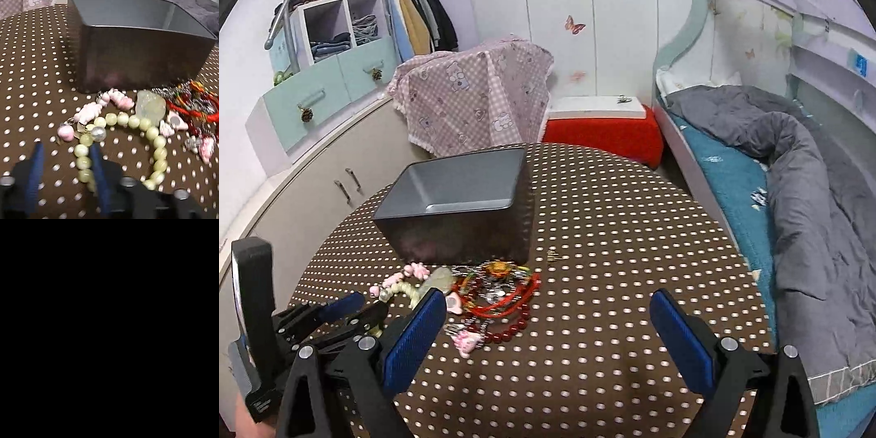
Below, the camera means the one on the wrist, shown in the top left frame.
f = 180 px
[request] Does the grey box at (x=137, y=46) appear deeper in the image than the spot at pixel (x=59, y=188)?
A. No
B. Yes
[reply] B
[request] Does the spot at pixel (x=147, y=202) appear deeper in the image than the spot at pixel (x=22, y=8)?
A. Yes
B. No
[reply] B
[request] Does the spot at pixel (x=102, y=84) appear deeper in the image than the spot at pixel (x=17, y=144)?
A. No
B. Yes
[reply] B
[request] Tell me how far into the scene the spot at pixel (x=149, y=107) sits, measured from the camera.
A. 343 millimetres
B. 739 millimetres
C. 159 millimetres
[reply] C
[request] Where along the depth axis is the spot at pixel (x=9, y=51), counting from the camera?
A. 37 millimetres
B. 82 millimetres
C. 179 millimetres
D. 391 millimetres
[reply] C
